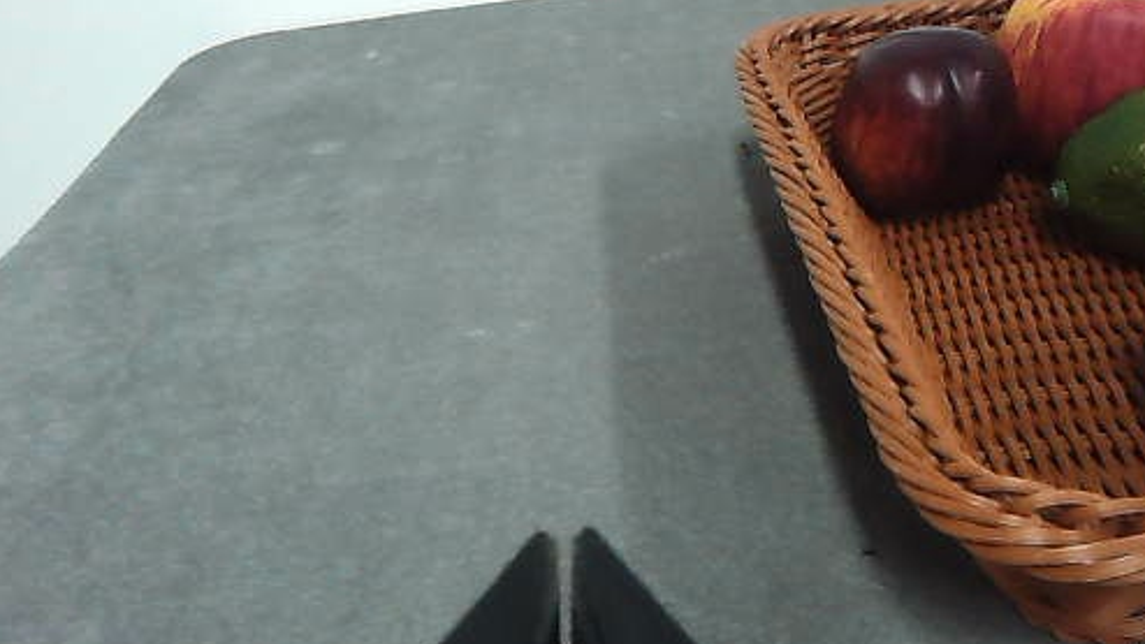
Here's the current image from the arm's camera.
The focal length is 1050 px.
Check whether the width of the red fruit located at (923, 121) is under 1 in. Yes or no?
no

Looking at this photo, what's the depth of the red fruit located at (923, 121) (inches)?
13.7 in or so.

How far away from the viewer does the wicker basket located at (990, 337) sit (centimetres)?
Looks like 31.6 cm.

